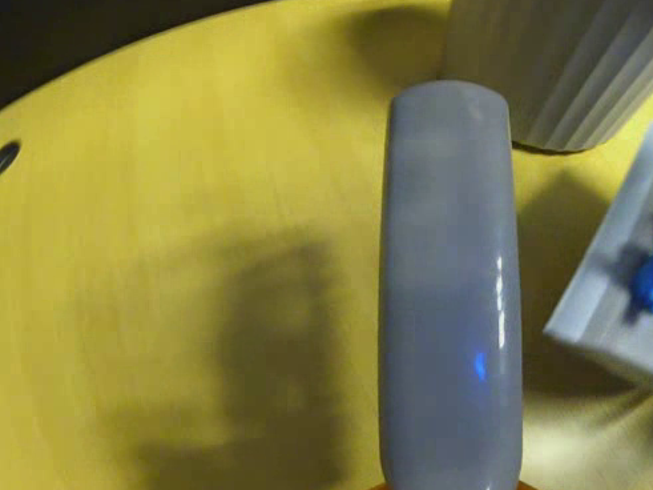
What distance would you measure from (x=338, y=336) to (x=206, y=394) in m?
0.067

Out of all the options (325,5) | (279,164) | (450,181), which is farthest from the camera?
(325,5)

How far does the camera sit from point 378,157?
22.5 centimetres

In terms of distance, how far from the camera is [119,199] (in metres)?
0.225

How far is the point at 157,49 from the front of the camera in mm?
301

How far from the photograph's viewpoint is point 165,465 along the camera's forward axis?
0.528 feet

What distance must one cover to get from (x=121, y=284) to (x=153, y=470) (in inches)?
3.99

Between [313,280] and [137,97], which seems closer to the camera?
[313,280]

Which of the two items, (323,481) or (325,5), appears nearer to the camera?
(323,481)

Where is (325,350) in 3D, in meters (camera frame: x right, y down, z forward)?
(-0.002, 0.051, 0.178)

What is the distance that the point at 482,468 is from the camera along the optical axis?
0.272ft

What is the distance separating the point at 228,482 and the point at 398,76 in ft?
0.892

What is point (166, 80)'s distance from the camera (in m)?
0.276

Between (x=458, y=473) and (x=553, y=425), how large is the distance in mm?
105

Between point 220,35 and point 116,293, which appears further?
point 220,35

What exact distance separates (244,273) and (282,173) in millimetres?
64

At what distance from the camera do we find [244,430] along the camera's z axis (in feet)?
0.544

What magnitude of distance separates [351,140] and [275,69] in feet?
0.305

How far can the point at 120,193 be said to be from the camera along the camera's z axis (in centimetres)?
22.7

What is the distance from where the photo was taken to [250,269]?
7.81 inches

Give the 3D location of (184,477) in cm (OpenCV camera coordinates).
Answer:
(-7.3, 11.1, 15.8)

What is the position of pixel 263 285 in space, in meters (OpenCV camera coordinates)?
(-0.029, 0.020, 0.194)

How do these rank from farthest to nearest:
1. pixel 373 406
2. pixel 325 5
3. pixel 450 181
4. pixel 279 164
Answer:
1. pixel 325 5
2. pixel 279 164
3. pixel 373 406
4. pixel 450 181
